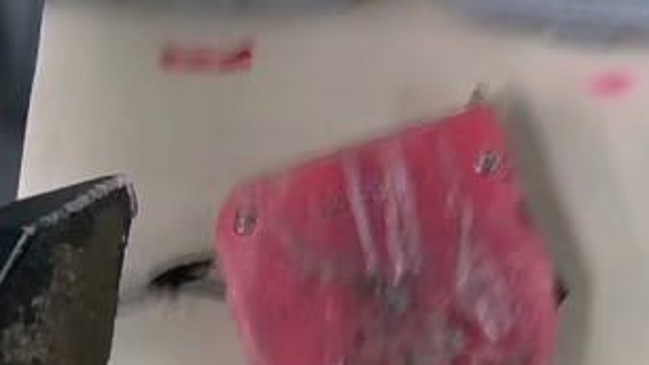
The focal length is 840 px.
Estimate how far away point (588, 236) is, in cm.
17.3
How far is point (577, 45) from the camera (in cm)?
17.4
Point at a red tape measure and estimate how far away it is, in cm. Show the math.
Location: (389, 291)
Edge pixels: (245, 350), (543, 246)
Span in pixels = sqrt((543 - 245)**2 + (350 - 246)**2) = 316 px
True span ~ 5.8 cm
Distance = focal length * true span / span in pixels = 840 * 5.8 / 316 = 15.4 cm
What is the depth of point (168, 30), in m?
0.18
